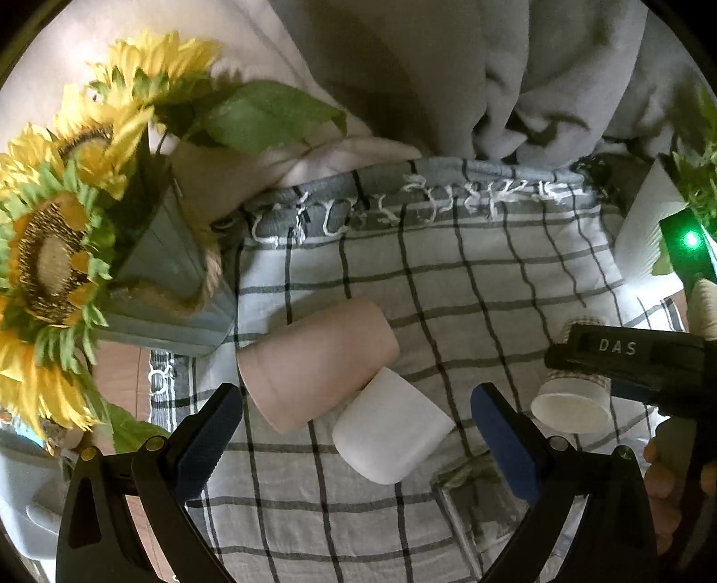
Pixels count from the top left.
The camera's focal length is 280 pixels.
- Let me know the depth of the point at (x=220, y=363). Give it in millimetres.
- Approximately 247 millimetres
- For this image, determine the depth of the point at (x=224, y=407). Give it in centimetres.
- Approximately 8.8 centimetres
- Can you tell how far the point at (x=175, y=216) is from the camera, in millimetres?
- Approximately 144 millimetres
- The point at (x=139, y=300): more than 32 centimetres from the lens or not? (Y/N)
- N
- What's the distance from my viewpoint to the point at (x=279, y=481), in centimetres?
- Approximately 19.0 centimetres
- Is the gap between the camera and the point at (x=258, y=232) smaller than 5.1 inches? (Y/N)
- N
